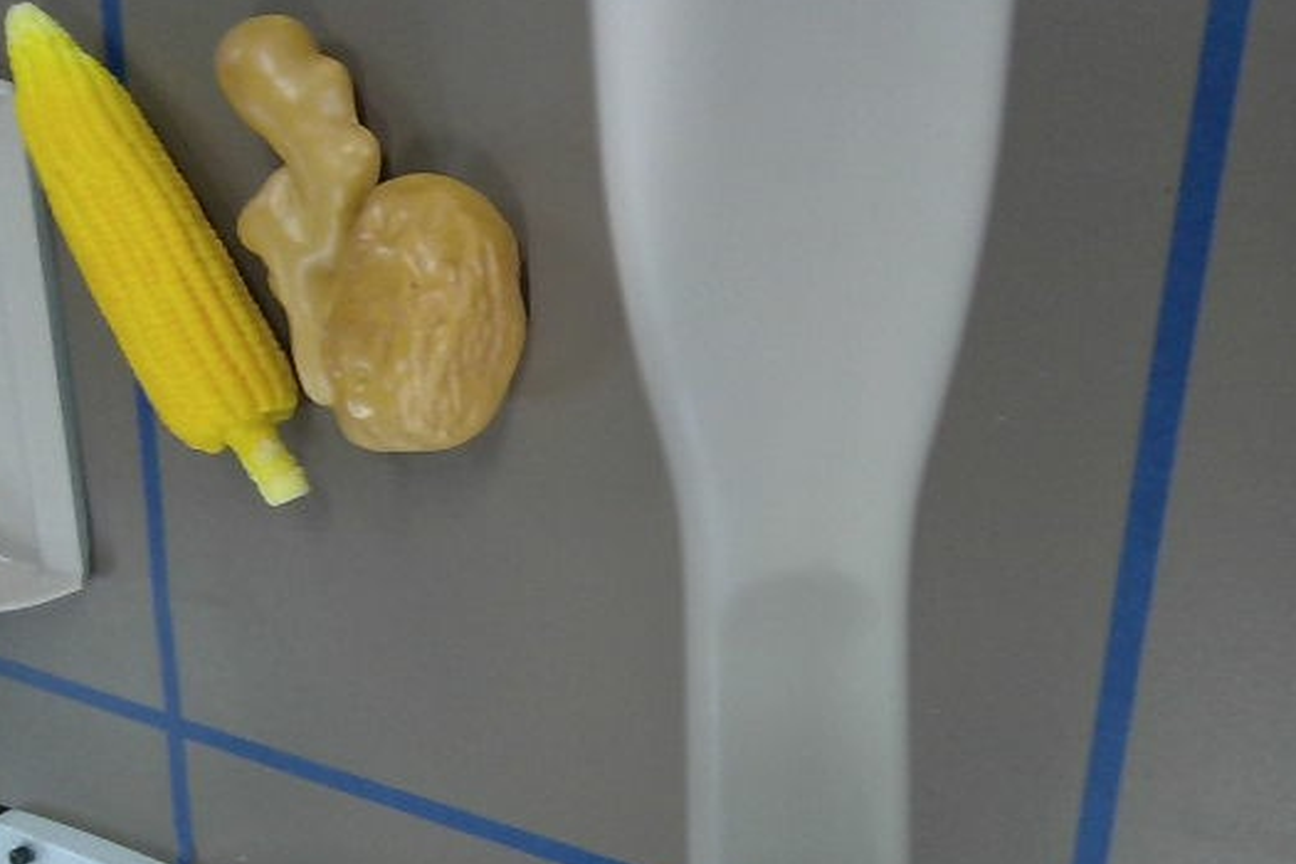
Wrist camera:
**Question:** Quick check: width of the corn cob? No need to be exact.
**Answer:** 48 mm

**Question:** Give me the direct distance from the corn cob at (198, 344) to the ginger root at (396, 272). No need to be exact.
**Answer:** 108 mm

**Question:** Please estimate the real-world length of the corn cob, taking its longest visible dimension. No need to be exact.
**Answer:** 213 mm

